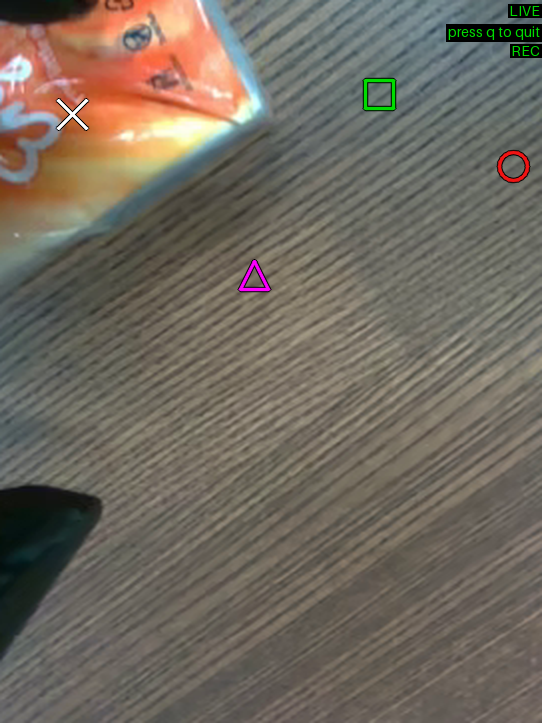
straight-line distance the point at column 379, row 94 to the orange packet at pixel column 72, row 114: 2.2 inches.
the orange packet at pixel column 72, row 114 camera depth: 3.4 inches.
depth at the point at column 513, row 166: 4.6 inches.
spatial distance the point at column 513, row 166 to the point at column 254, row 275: 2.1 inches.
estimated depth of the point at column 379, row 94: 4.4 inches.
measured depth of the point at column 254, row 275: 5.0 inches.
